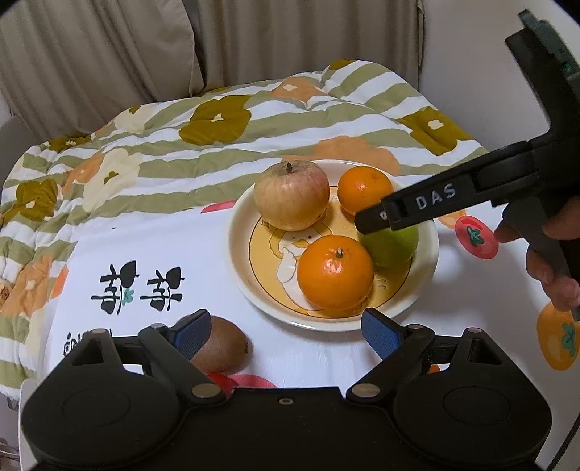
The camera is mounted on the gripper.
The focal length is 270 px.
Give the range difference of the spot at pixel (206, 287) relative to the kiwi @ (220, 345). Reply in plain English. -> Roughly 69 millimetres farther from the camera.
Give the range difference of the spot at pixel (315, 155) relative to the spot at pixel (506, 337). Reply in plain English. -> Roughly 463 millimetres farther from the camera.
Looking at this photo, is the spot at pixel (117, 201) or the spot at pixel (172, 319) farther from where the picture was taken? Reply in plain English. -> The spot at pixel (117, 201), it's more distant.
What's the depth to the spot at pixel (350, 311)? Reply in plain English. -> Close to 212 millimetres.
